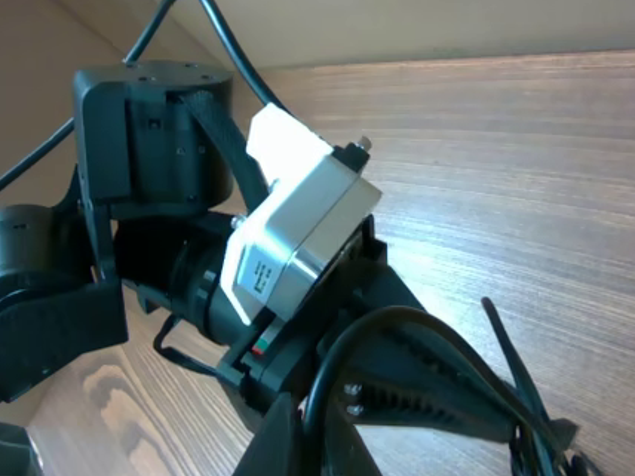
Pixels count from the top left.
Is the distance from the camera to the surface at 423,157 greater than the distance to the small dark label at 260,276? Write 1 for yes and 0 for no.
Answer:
1
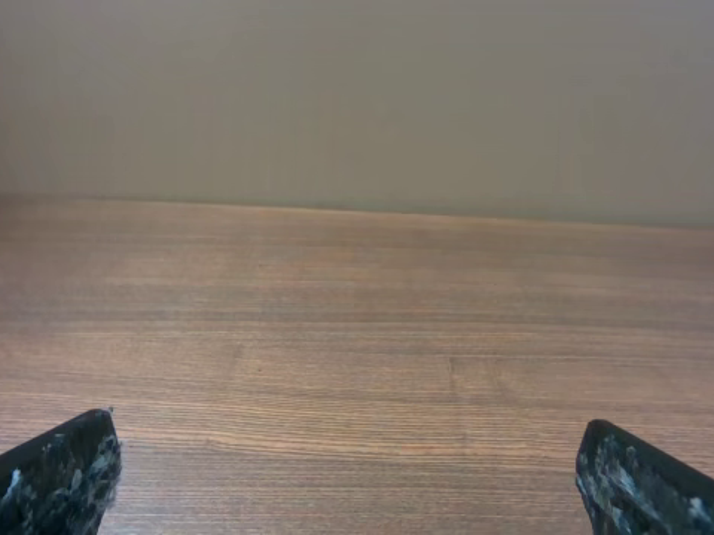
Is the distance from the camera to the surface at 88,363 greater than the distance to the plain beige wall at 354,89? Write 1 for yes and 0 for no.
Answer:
0
